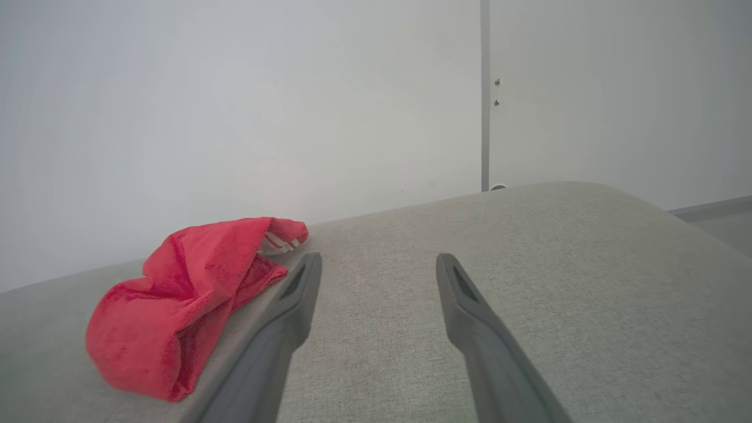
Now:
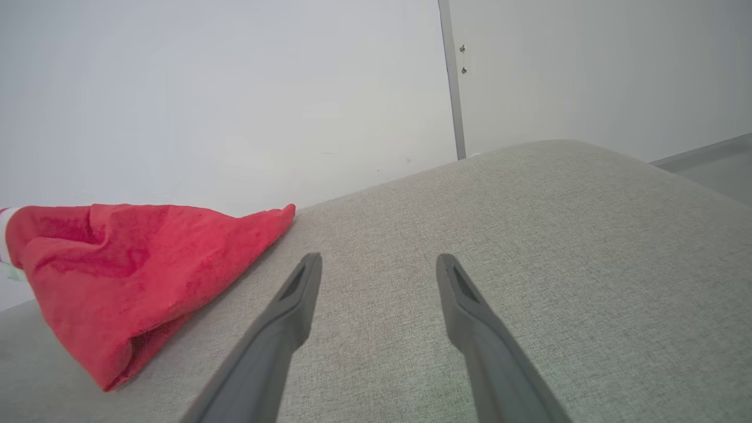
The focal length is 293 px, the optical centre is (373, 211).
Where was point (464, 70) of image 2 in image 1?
[496, 103]
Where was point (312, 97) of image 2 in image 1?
[348, 114]
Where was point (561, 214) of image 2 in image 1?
[592, 263]
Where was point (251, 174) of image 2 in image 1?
[278, 182]
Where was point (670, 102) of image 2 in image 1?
[696, 155]
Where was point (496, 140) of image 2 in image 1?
[519, 174]
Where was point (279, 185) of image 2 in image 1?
[303, 195]
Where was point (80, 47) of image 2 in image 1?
[133, 43]
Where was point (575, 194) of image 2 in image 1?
[606, 243]
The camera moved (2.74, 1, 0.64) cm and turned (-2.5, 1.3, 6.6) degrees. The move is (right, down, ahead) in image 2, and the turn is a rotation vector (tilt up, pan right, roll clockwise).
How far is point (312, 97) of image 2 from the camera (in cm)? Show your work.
Same point in image 1: (348, 114)
Lens distortion: small
Without the rotation = (348, 114) rotated by (2.5, -1.3, -6.6) degrees = (329, 103)
Shift in x = 329 − 312 = 17 px
Pixels from centre = 329 − 373 = -44 px
Depth = (focal length × move right − pixels from centre × move ahead) / shift = (293 × 2.74 − (-44) × 0.64) / 17 = (802.82 − (-28.16)) / 17 = 830.98 / 17 = 48.9 cm
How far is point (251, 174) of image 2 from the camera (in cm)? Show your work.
Same point in image 1: (278, 182)
Lens distortion: small
Without the rotation = (278, 182) rotated by (2.5, -1.3, -6.6) degrees = (267, 180)
Shift in x = 267 − 251 = 16 px
Pixels from centre = 267 − 373 = -106 px
Depth = (focal length × move right − pixels from centre × move ahead) / shift = (293 × 2.74 − (-106) × 0.64) / 16 = (802.82 − (-67.84)) / 16 = 870.66 / 16 = 54.4 cm
